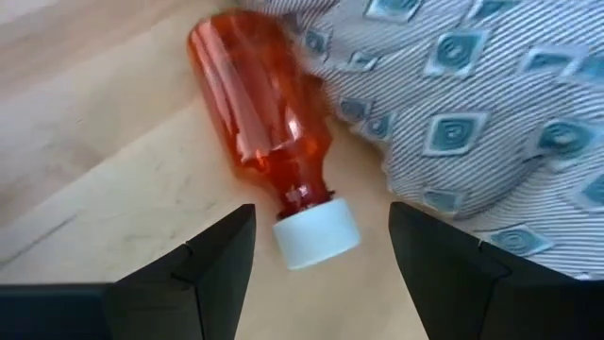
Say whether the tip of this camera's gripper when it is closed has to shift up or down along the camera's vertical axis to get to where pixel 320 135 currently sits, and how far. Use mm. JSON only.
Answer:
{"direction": "up", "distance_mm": 33}

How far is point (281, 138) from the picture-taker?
0.393 ft

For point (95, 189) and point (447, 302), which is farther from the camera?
point (95, 189)

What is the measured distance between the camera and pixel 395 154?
118 millimetres

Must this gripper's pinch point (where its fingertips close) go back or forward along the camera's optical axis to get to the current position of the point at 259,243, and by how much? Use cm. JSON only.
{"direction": "forward", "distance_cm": 1.9}

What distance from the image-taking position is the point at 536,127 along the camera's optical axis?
0.296 feet

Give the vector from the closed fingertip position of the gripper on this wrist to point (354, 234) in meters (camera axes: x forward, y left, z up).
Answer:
(0.002, -0.009, -0.005)

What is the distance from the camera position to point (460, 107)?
0.334ft

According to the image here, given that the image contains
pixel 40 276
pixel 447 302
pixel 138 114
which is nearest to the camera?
pixel 447 302

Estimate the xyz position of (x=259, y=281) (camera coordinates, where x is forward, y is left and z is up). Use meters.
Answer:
(0.123, 0.017, -0.045)

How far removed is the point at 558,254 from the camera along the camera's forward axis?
10.0cm

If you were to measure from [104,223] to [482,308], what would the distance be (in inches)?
4.94

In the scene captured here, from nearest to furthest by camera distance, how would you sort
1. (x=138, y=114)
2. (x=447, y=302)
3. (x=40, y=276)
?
1. (x=447, y=302)
2. (x=40, y=276)
3. (x=138, y=114)

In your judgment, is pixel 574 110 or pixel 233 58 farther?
pixel 233 58

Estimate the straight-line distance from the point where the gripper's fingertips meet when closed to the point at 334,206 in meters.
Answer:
0.006

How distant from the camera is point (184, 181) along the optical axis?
129mm

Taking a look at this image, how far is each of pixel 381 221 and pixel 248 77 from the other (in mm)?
87

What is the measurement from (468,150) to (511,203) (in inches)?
0.82

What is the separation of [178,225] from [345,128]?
9.0 centimetres

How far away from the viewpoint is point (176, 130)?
0.136 meters

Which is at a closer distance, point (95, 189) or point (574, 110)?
point (574, 110)

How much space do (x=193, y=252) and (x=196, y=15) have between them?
0.444 feet

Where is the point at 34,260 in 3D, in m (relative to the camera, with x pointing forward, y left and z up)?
(0.109, 0.095, -0.032)

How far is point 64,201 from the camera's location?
0.117 m

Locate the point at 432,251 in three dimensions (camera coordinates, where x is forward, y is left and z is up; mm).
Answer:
(81, -35, -21)

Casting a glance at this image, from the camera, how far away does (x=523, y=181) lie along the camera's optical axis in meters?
0.093
